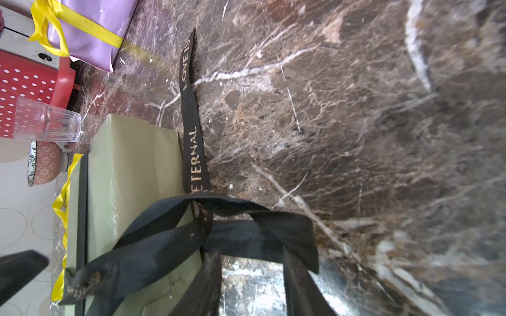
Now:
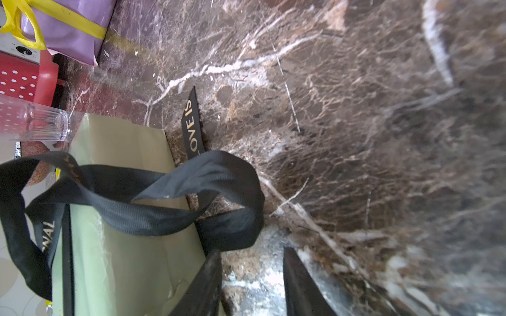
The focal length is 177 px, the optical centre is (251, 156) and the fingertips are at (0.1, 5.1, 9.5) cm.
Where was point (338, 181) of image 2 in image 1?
[334, 174]
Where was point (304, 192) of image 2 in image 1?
[304, 185]
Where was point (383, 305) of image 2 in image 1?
[374, 286]
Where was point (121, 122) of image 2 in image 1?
[139, 122]
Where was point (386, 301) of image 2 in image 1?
[376, 282]
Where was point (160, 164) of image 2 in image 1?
[170, 163]
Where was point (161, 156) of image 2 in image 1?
[172, 155]
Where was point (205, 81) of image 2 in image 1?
[215, 86]
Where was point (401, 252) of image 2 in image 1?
[389, 236]
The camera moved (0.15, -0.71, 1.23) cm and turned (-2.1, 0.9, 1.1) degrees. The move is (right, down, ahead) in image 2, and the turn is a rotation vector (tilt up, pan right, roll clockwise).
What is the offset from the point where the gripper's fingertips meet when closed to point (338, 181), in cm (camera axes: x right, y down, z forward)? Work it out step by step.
In image 1: (334, 174)
Lens distortion: small
Without the rotation = (334, 174) rotated by (2.1, -0.9, -1.1) degrees = (331, 166)
Parallax in y = 166 − 181 = -15 px
Pixels from centre = 166 − 156 = 10 px
Depth = (focal length × move down − pixels from centre × move ahead) / parallax = (177 × (-0.71) − 10 × 1.23) / (-15) = (-125.67 − 12.3) / (-15) = -137.97 / (-15) = 9.2 cm
Right of the camera = (x − centre x) × depth / focal length = (338 − 251) × 9.2 / 177 = 4.5 cm
Down from the camera = (y − centre y) × depth / focal length = (181 − 156) × 9.2 / 177 = 1.3 cm
Offset = (right, down, depth) − fingertips = (4.5, 1.3, 9.2) − (0.1, 5.1, 9.5) = (4.4, -3.8, -0.3) cm
Between the fingers? no
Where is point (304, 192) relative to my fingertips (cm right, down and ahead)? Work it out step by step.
In image 1: (304, 185)
Lens distortion: small
Without the rotation = (304, 185) rotated by (2.1, -0.9, -1.1) degrees = (301, 177)
Parallax in y = 177 − 192 = -15 px
Pixels from centre = 177 − 156 = 21 px
Depth = (focal length × move down − pixels from centre × move ahead) / parallax = (177 × (-0.71) − 21 × 1.23) / (-15) = (-125.67 − 25.83) / (-15) = -151.5 / (-15) = 10.1 cm
Right of the camera ≈ 3.0 cm
Down from the camera ≈ 1.9 cm
Offset = (right, down, depth) − fingertips = (3.0, 1.9, 10.1) − (0.1, 5.1, 9.5) = (2.9, -3.2, 0.6) cm
Between the fingers? no
